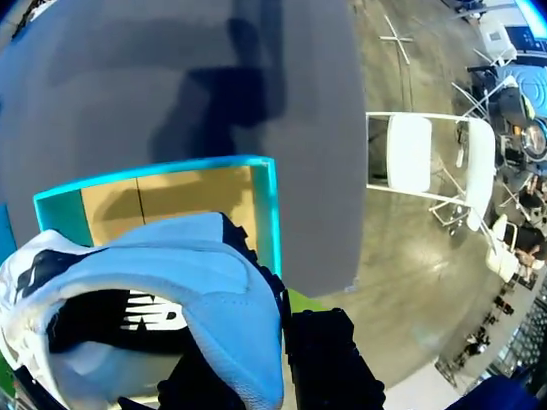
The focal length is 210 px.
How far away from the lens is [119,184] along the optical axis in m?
0.310

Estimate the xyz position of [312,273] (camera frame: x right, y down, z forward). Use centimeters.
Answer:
(8.7, 15.2, 44.7)

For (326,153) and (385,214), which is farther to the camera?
(385,214)

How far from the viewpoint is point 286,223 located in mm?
403

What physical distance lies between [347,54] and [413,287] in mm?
2273

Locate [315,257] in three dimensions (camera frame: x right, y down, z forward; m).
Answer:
(0.090, 0.112, 0.437)

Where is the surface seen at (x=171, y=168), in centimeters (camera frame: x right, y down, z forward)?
(-11.0, -4.0, 20.7)

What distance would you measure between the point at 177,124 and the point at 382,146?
1323mm

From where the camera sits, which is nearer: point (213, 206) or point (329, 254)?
point (213, 206)

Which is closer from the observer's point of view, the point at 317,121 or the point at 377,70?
the point at 317,121

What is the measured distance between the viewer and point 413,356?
8.005 feet

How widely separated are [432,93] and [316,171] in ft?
5.950

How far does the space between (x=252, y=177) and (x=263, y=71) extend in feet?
0.643

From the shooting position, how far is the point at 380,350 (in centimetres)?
197.4

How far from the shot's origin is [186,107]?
12.30 inches

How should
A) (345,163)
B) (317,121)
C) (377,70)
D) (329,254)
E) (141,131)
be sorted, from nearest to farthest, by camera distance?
(141,131)
(317,121)
(345,163)
(329,254)
(377,70)

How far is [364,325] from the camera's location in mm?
1703

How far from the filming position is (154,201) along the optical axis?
1.095 ft

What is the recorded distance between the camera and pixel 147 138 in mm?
308

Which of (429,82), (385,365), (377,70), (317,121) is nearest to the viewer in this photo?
(317,121)

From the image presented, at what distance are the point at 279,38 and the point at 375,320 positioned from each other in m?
2.293

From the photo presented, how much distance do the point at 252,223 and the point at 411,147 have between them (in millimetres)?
894

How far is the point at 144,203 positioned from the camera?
0.330 m
